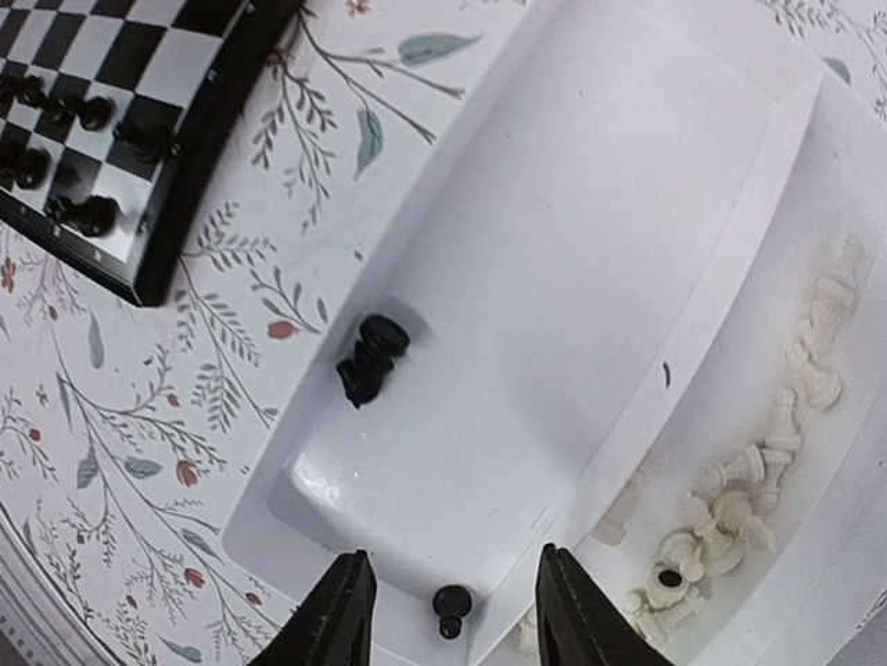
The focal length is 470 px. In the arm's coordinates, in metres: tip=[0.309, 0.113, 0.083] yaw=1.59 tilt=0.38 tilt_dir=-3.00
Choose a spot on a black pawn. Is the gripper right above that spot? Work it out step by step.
Black pawn: pixel (451, 602)
Going straight down, the gripper lands at: (460, 461)
Error right in the image ≈ -0.005 m
Error up in the image ≈ -0.061 m
Image right, in the arm's axes = (cos(yaw), sin(yaw)) = (cos(1.59), sin(1.59)) = (-0.019, 1.000)
Image up, in the arm's axes = (-sin(yaw), cos(yaw)) = (-1.000, -0.019)
Move = error right × image right + error up × image up = -0.005 × (-0.019, 1.000) + (-0.061) × (-1.000, -0.019) = (0.061, -0.004) m
New position = tip + move = (0.309, 0.113) + (0.061, -0.004) = (0.370, 0.109) m
Length of the move = √(0.061² + (-0.004)²) = 0.061 m
Lined up (within 0.02 m)? 0.061 ≥ 0.02, so no
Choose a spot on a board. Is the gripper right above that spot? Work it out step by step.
Board: pixel (176, 63)
Going straight down, the gripper lands at: (460, 461)
Error right in the image ≈ -0.109 m
Error up in the image ≈ 0.158 m
Image right, in the arm's axes = (cos(yaw), sin(yaw)) = (cos(1.59), sin(1.59)) = (-0.019, 1.000)
Image up, in the arm's axes = (-sin(yaw), cos(yaw)) = (-1.000, -0.019)
Move = error right × image right + error up × image up = -0.109 × (-0.019, 1.000) + 0.158 × (-1.000, -0.019) = (-0.156, -0.112) m
New position = tip + move = (0.309, 0.113) + (-0.156, -0.112) = (0.153, 0.001) m
Length of the move = √((-0.156)² + (-0.112)²) = 0.192 m
Lined up (within 0.02 m)? 0.192 ≥ 0.02, so no
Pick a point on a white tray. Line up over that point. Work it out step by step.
White tray: pixel (580, 257)
Going straight down, the gripper lands at: (460, 461)
Error right in the image ≈ 0.043 m
Error up in the image ≈ 0.072 m
Image right, in the arm's axes = (cos(yaw), sin(yaw)) = (cos(1.59), sin(1.59)) = (-0.019, 1.000)
Image up, in the arm's axes = (-sin(yaw), cos(yaw)) = (-1.000, -0.019)
Move = error right × image right + error up × image up = 0.043 × (-0.019, 1.000) + 0.072 × (-1.000, -0.019) = (-0.073, 0.042) m
New position = tip + move = (0.309, 0.113) + (-0.073, 0.042) = (0.236, 0.155) m
Length of the move = √((-0.073)² + 0.042²) = 0.084 m
Already lined up (within 0.02 m)? 0.084 ≥ 0.02, so no
